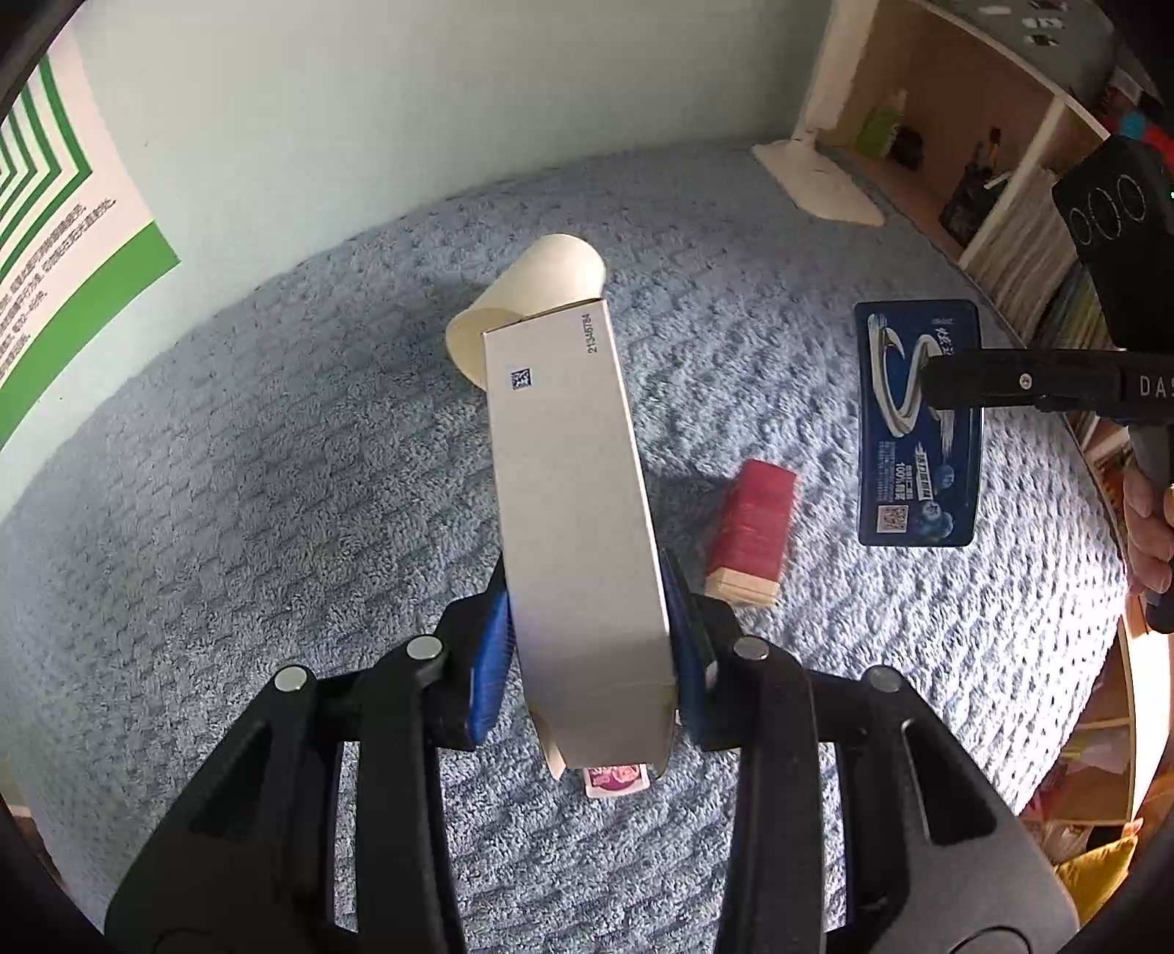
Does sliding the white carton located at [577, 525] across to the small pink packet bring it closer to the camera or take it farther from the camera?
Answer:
Farther
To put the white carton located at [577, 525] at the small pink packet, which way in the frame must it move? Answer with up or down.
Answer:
Down
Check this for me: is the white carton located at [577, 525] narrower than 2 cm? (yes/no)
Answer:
No
